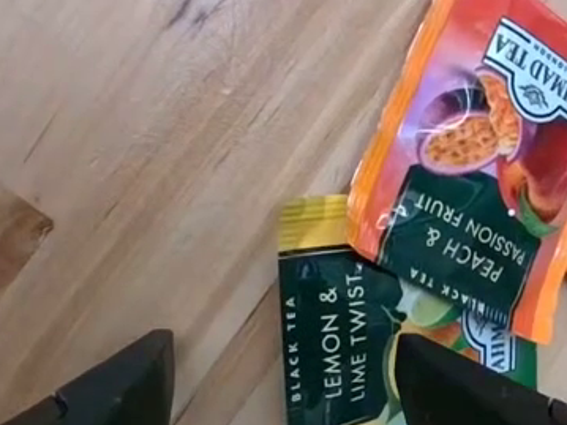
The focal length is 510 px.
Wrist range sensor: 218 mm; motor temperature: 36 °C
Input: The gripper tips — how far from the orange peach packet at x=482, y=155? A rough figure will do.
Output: 62 mm
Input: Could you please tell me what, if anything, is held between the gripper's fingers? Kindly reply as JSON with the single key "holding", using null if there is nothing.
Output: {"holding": null}
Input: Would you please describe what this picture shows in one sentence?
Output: Two overlapping Ahmad Tea packets, one peach and passion fruit and one lemon and lime twist, lie on a wooden surface, with the dark fingers of an open gripper at the bottom edge.
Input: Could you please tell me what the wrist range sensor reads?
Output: The wrist range sensor reads 218 mm.
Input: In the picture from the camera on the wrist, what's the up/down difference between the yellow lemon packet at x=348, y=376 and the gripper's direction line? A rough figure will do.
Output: Down 6 mm
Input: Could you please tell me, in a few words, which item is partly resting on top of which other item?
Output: Peach packet on the lemon packet
